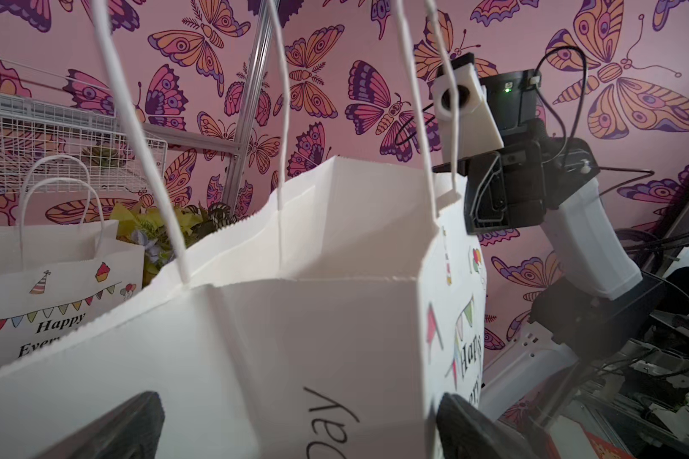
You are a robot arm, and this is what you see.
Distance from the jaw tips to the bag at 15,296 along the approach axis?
About 7.4 inches

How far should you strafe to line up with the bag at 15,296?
Left: 12.1 inches

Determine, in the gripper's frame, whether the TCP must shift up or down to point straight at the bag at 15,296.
Down

